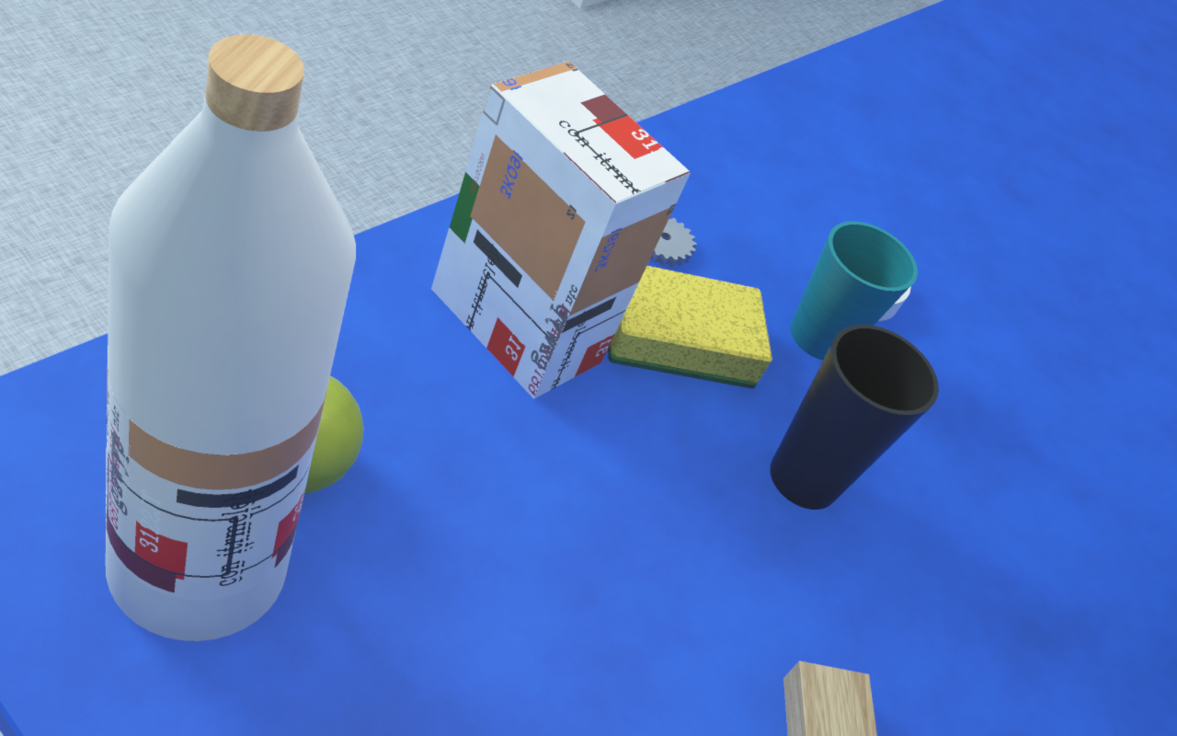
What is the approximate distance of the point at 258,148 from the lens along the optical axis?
1.304ft

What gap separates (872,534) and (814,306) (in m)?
0.164

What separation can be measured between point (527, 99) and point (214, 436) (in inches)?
11.34

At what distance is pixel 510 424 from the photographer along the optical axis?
73.2 centimetres

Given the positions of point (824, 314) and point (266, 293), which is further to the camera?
point (824, 314)

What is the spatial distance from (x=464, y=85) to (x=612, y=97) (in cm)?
31.6

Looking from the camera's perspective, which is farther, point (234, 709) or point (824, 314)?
point (824, 314)

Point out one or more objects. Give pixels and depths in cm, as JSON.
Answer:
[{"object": "sponge", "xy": [694, 329], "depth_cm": 78.8}, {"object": "box", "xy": [554, 224], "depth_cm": 67.3}]

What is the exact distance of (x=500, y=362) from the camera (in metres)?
0.760

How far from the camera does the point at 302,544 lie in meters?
0.637

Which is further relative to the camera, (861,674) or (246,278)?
(861,674)

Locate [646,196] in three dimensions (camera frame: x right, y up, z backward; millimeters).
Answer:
(32, 93, -651)

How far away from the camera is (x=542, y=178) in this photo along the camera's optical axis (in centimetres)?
66.4

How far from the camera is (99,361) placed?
673 millimetres

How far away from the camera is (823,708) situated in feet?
2.101

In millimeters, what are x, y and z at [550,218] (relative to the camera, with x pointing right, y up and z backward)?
(-21, 84, -673)

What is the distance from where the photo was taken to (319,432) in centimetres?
61.6

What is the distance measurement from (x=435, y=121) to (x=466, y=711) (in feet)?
5.834
